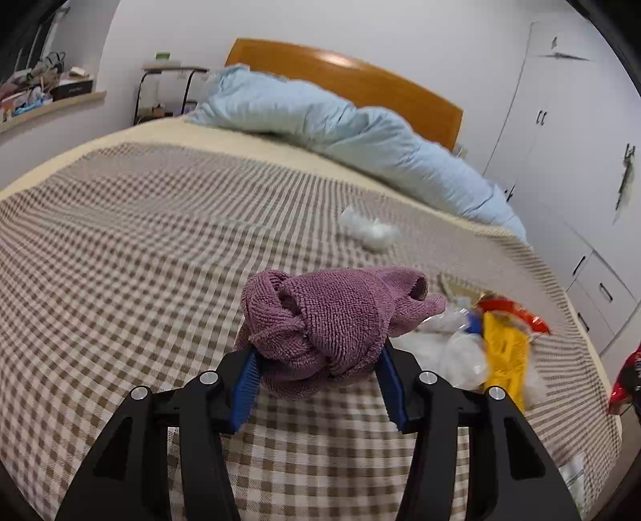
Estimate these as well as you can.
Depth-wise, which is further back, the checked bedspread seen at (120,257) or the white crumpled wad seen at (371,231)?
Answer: the white crumpled wad
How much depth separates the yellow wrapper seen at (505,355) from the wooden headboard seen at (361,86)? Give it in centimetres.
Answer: 111.0 cm
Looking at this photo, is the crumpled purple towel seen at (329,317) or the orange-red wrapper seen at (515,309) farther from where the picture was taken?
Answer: the orange-red wrapper
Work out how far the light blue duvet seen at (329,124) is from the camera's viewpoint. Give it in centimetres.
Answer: 71.5 cm
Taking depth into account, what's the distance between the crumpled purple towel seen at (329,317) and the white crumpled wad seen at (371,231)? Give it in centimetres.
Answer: 25.3 cm
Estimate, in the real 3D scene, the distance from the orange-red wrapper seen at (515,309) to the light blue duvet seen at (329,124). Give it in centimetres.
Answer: 74.3 cm
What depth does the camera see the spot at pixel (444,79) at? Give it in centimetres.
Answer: 125.1 cm
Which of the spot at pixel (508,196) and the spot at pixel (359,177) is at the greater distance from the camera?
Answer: the spot at pixel (508,196)
